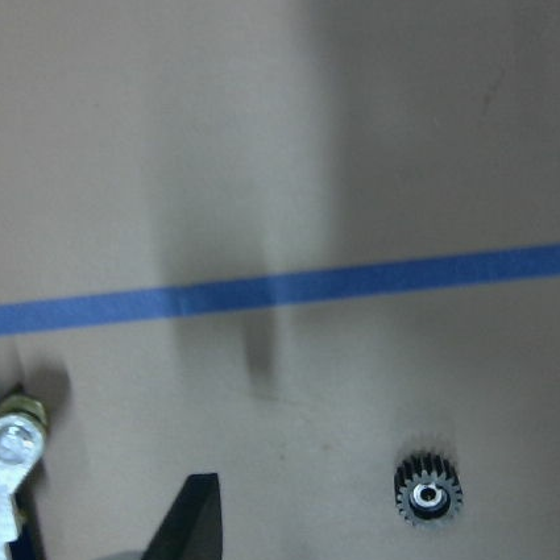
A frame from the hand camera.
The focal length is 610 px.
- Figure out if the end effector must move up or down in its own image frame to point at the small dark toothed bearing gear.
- Down, in the image.
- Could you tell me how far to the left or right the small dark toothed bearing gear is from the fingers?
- Estimate: 1.1 centimeters right.
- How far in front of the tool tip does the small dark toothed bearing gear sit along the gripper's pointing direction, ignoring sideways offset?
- 3.6 centimeters.
